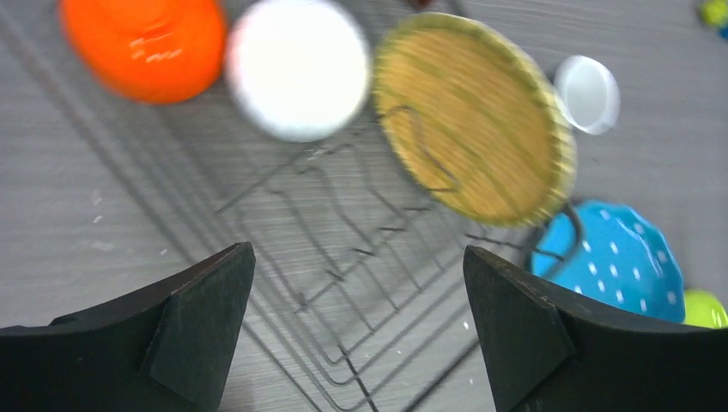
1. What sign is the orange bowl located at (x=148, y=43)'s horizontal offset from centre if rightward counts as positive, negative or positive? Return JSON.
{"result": "negative"}
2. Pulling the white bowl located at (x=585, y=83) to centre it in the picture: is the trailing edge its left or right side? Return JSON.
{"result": "right"}
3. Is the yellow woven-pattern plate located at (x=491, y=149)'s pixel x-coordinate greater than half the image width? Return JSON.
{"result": "yes"}
